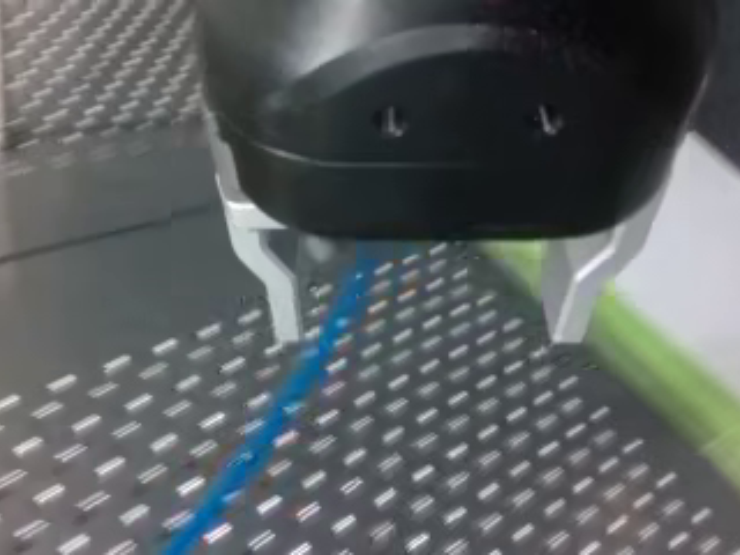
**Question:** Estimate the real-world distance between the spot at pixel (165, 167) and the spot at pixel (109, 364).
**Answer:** Best guess: 5.1 inches.

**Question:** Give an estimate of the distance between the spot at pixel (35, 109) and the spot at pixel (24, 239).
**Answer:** Looks like 3.8 inches.

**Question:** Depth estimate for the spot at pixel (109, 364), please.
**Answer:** Estimated at 10.7 inches.

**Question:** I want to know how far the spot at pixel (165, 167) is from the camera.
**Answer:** 14.3 inches.

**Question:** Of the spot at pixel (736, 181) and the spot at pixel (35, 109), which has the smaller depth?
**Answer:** That's the spot at pixel (35, 109).

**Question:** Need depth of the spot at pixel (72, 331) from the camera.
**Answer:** It's roughly 10.9 inches from the lens.

